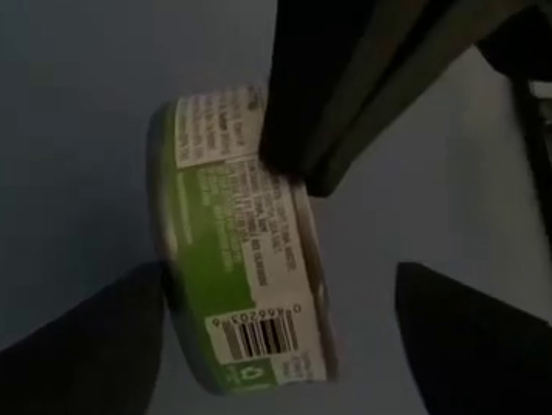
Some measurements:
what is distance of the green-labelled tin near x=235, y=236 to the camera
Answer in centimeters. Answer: Approximately 10.0 cm.
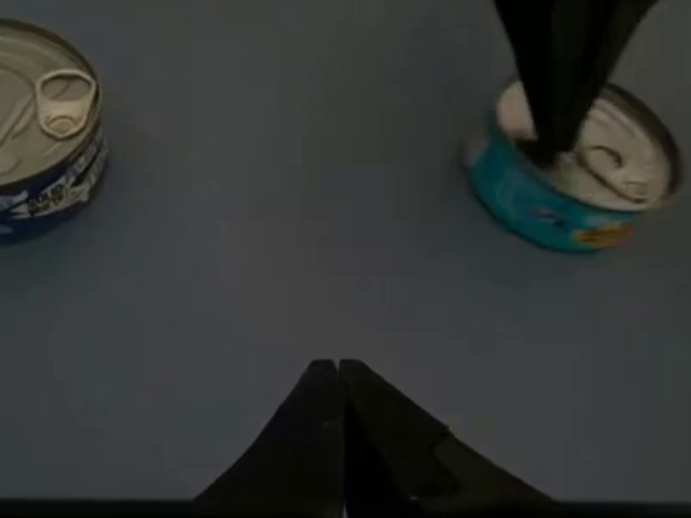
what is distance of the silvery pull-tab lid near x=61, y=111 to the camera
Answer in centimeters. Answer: Approximately 19.8 cm.
